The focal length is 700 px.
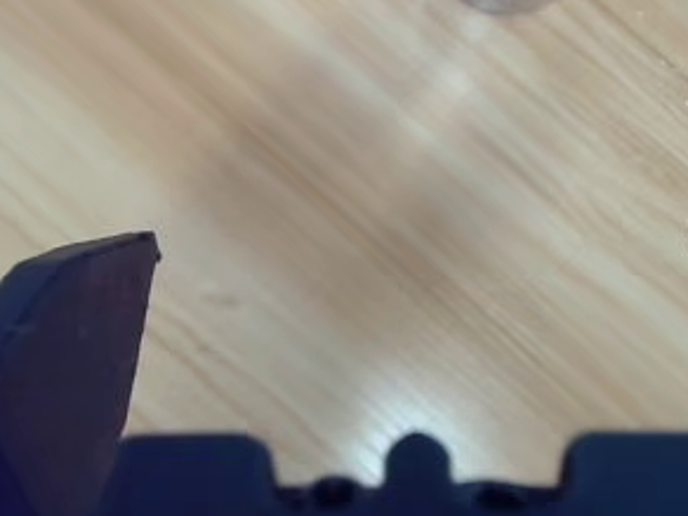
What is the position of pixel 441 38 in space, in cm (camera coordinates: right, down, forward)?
(4.2, -9.4, 30.0)

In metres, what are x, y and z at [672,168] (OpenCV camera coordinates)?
(0.144, -0.039, 0.295)

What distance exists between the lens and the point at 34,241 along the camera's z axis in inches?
11.33

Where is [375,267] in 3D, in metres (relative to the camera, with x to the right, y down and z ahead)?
(0.013, 0.004, 0.289)

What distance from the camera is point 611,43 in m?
0.30

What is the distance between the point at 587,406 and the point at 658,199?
0.313ft

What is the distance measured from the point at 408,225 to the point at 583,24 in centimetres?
11.9

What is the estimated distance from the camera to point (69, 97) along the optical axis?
0.965 feet

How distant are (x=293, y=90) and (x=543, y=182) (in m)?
0.11

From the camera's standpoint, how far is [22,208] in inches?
11.38

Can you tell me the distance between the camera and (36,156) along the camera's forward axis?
29.1 centimetres

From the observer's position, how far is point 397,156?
29.4 cm

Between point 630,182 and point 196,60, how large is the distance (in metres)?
0.19

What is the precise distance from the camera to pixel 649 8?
303 millimetres

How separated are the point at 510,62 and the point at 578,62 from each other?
3.1 centimetres

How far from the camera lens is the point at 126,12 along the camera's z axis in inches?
11.75

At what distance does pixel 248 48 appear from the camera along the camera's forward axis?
0.30 meters

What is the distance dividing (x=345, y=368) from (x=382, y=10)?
6.00 inches
